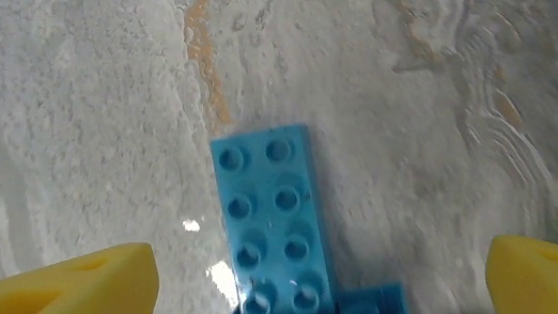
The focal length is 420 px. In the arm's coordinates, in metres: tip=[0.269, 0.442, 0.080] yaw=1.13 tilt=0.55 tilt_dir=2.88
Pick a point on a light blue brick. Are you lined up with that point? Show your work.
Light blue brick: at (273, 229)
Where the gripper would land: (339, 212)
Error right in the picture ≈ -0.021 m
Error up in the picture ≈ -0.002 m
Picture right, in the arm's axes = (cos(yaw), sin(yaw)) = (cos(1.13), sin(1.13)) = (0.427, 0.904)
Picture up, in the arm's axes = (-sin(yaw), cos(yaw)) = (-0.904, 0.427)
Move = error right × picture right + error up × picture up = -0.021 × (0.427, 0.904) + (-0.002) × (-0.904, 0.427) = (-0.007, -0.020) m
New position = tip + move = (0.269, 0.442) + (-0.007, -0.020) = (0.262, 0.422) m
Length of the move = √((-0.007)² + (-0.020)²) = 0.021 m
Lined up (within 0.02 m)? 0.021 ≥ 0.02, so no
